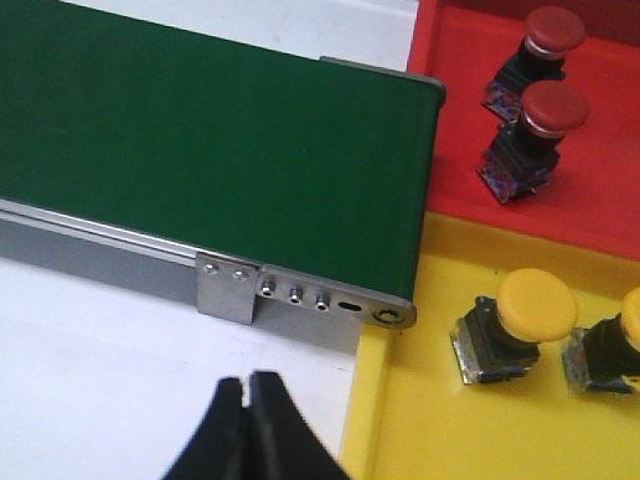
Question: Seen from the wrist camera, should the robot steer its gripper left or right to retreat from the red button seen at <556, 29>?
Answer: left

Question: Which side of the image, right or left, is farther from the yellow button seen at <537, 308>?
Answer: left

Question: Of the two upright gridlines in a rule-of-thirds overlay, which one, left or right, is closer to the yellow tray seen at <520, 471>?
Answer: right

Question: Would you need to subtract from the yellow button seen at <537, 308>'s x-coordinate to reach the centre's x?
Answer: yes

